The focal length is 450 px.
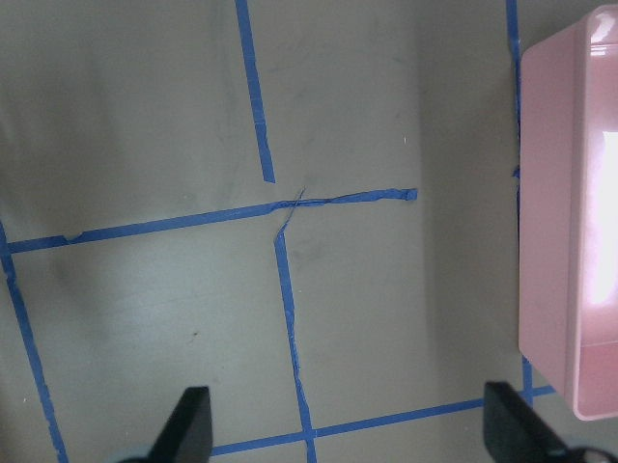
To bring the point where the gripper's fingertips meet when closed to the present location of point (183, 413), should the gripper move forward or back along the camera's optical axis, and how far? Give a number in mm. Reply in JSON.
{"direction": "back", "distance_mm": 34}

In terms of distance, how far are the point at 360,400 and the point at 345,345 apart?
0.063 metres

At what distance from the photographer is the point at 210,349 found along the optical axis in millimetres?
430

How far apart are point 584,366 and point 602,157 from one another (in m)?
0.202

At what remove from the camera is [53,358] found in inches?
16.48

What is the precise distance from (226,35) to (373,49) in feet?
0.414

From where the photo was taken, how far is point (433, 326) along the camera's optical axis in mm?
446

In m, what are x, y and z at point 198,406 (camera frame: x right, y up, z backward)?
(-0.033, -0.051, -0.132)

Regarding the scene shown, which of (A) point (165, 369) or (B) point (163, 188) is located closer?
(B) point (163, 188)

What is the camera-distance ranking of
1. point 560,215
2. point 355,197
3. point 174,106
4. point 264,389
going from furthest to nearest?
point 264,389 → point 355,197 → point 174,106 → point 560,215

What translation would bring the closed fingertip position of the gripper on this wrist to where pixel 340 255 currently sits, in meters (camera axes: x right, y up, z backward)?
(0.016, 0.037, -0.263)

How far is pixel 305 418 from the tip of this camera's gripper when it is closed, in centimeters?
32.0

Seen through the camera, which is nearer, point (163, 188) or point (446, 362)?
point (163, 188)

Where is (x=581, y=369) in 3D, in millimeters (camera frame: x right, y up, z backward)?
(260, -131, -428)

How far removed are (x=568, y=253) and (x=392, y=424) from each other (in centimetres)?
24.4

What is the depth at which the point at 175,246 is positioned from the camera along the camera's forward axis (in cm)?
40.8

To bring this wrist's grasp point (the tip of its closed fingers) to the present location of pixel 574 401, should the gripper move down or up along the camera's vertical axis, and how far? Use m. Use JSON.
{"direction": "down", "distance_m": 0.078}

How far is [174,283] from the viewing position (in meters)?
0.415

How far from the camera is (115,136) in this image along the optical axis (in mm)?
385

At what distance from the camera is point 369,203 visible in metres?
0.416

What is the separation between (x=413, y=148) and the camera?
16.12 inches

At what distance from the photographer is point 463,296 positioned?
0.442m

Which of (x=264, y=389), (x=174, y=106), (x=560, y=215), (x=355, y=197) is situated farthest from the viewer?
(x=264, y=389)

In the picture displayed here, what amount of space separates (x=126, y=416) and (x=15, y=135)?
27.7cm

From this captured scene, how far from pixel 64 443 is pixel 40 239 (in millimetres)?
204

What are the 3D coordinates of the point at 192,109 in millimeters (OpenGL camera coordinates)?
(-101, 107, -387)
